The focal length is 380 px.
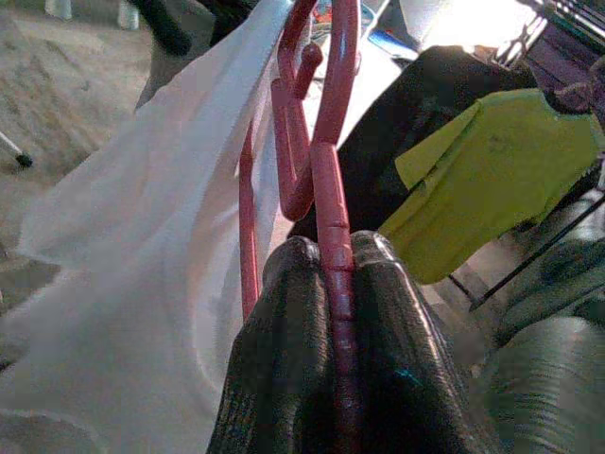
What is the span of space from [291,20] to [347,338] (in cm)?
13.6

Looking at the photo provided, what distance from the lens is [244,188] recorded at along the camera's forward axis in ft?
0.584

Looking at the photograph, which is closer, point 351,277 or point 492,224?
point 351,277

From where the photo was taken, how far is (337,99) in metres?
0.088

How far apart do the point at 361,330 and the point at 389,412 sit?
0.014 metres

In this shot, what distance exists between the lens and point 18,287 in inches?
32.57

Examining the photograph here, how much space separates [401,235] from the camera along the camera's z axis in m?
0.899

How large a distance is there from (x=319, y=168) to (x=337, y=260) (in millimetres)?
24

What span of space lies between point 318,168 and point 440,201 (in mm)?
791

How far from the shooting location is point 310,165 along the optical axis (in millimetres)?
93

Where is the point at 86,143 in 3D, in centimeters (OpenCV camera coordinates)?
(-61.8, -23.1, 108.4)

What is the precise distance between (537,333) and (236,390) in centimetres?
103.4

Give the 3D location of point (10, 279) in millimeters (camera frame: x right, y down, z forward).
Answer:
(-638, 123, 828)

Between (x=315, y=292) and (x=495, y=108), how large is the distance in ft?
2.444

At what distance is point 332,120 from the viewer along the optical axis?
3.52 inches

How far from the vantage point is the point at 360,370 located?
0.063 meters

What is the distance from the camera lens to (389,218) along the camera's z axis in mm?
888

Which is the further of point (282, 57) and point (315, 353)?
point (282, 57)

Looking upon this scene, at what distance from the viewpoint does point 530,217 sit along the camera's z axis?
0.893m

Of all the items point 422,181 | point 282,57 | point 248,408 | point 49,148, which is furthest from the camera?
point 49,148

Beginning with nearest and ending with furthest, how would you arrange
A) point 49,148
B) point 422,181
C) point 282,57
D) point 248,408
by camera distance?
point 248,408 → point 282,57 → point 422,181 → point 49,148

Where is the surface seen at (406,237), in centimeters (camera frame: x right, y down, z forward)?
(25.3, 3.4, 90.5)
